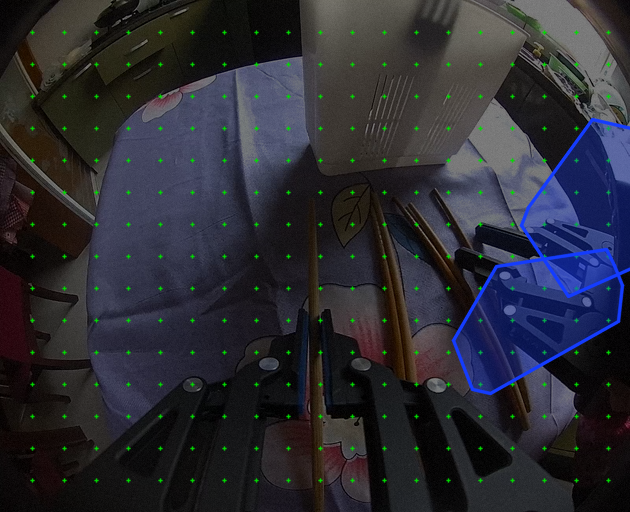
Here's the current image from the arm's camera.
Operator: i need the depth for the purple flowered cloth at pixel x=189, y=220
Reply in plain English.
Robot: Measured from the camera, the purple flowered cloth at pixel x=189, y=220 is 17.7 cm away.
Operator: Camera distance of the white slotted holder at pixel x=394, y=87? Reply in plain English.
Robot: The camera depth at the white slotted holder at pixel x=394, y=87 is 10.9 cm.
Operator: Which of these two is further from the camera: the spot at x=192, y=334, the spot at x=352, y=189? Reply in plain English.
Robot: Between the spot at x=352, y=189 and the spot at x=192, y=334, the one that lies farther from the camera is the spot at x=352, y=189.
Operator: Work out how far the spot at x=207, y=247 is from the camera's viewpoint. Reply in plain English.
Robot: The spot at x=207, y=247 sits 16.9 cm from the camera.
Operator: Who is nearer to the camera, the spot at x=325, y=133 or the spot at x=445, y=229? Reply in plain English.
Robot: Of the spot at x=325, y=133 and the spot at x=445, y=229, nearest the camera position is the spot at x=325, y=133.
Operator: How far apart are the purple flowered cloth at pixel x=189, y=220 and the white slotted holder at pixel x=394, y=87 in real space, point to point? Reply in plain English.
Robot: A string stretched from the purple flowered cloth at pixel x=189, y=220 to the white slotted holder at pixel x=394, y=87 would measure 17.6 cm.
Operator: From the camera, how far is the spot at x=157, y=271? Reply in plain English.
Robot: Relative to the camera, the spot at x=157, y=271 sits at a depth of 16.3 cm.
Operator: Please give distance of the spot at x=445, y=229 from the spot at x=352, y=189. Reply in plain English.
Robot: The spot at x=445, y=229 and the spot at x=352, y=189 sit about 8.3 cm from each other.
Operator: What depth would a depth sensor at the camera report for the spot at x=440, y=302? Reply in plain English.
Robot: In this image, the depth of the spot at x=440, y=302 is roughly 15.7 cm.
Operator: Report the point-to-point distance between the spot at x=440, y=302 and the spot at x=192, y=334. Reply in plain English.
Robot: The distance from the spot at x=440, y=302 to the spot at x=192, y=334 is 17.8 cm.
